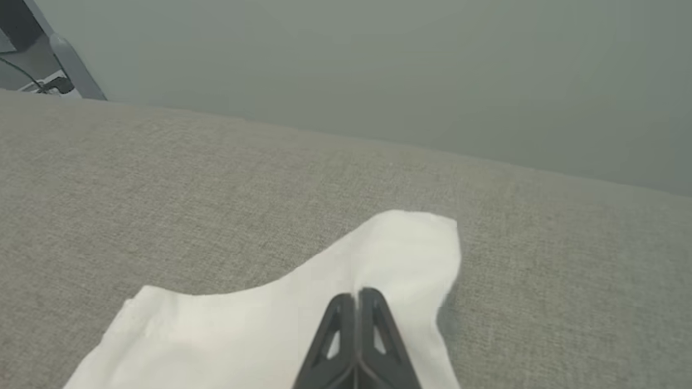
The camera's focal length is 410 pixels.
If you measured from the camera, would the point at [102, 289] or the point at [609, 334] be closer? the point at [609, 334]
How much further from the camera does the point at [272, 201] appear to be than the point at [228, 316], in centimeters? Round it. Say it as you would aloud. six centimetres
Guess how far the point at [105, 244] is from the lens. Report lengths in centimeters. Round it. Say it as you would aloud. twenty-one centimetres
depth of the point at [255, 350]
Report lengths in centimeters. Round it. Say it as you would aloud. fifteen centimetres
